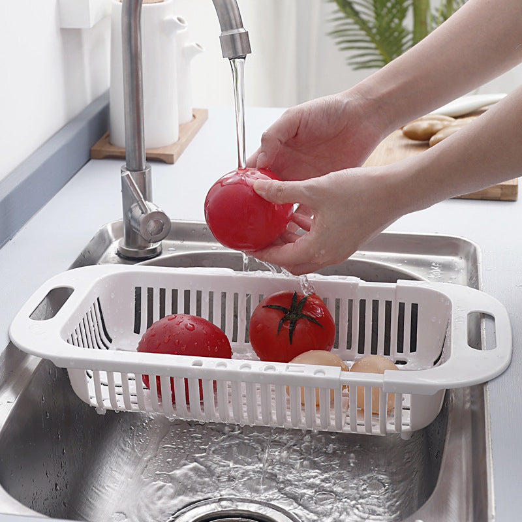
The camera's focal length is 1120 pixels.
> So how far away from us is the ripe tomato with green stem at (290,326) in this picture? Round it.
96cm
> Work out whether the point at (25,232) or the point at (419,401) is the more distant one.
The point at (25,232)
> Between the point at (134,254) and the point at (427,194), what's closest to the camera?
The point at (427,194)
> Check: the faucet handle lever nearer than 60cm to camera?
No
> camera to the red tomato in basket at (184,342) distance pls
Round it.
94cm
